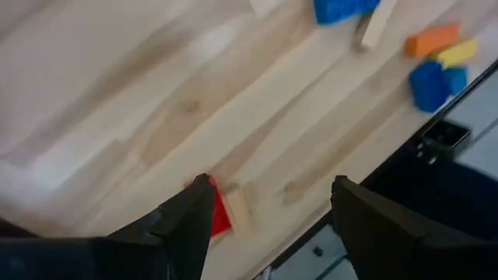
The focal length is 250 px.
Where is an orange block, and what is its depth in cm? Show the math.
Pixel: (438, 37)
Edges: (427, 28), (437, 49)
Size in the image = √((437 - 427)² + (49 - 28)²) = 23 px
True size ≈ 2.9 cm
Depth = focal length × true size / size in the image = 250 × 2.9 / 23 = 31.5 cm
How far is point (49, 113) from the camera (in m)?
0.20
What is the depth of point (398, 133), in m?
0.37
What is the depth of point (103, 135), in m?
0.22
